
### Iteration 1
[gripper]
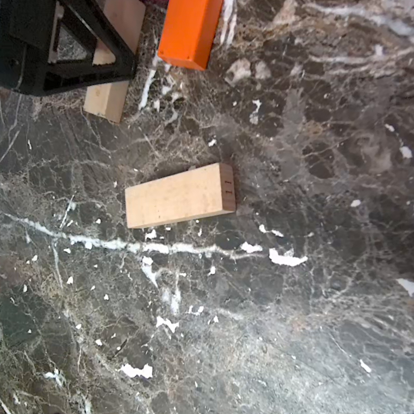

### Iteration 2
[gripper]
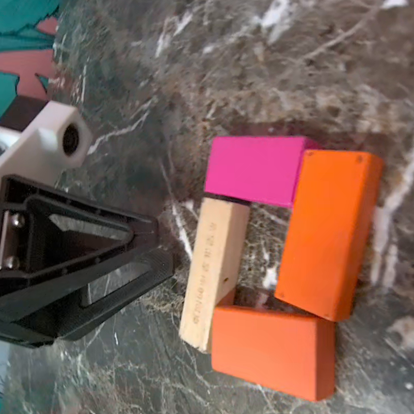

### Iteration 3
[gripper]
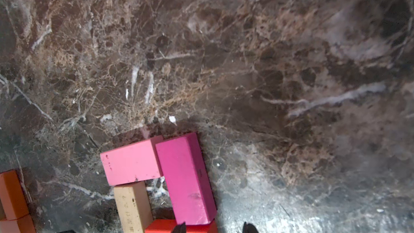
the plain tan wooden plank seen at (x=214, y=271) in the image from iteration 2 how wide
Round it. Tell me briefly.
About 0.03 meters, judging by the image.
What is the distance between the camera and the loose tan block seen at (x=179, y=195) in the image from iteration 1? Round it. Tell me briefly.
Around 0.20 meters.
